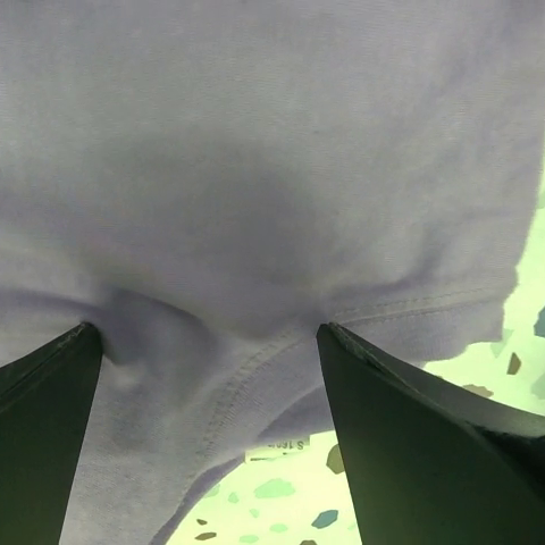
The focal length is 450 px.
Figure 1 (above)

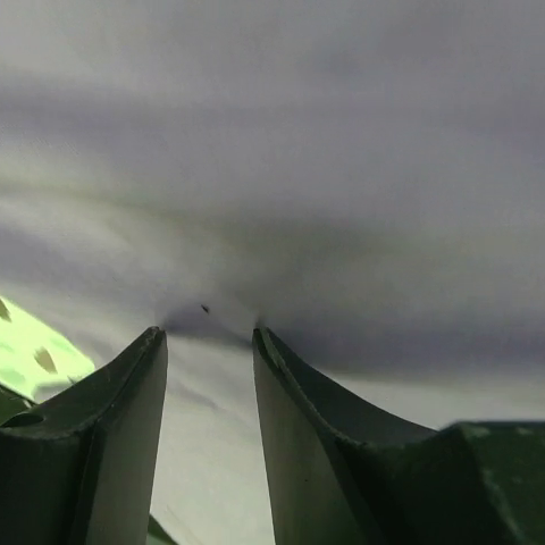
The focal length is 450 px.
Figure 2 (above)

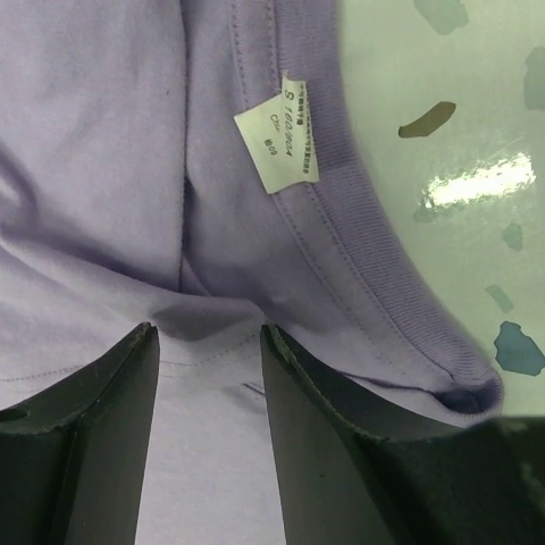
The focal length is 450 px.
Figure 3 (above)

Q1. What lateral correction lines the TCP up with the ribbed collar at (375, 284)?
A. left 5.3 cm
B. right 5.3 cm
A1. B. right 5.3 cm

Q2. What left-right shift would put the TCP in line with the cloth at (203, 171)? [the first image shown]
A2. Left 0.1 cm.

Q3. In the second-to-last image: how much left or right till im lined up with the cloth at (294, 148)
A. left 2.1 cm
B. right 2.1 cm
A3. B. right 2.1 cm

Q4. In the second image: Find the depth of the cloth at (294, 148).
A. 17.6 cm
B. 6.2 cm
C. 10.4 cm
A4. C. 10.4 cm

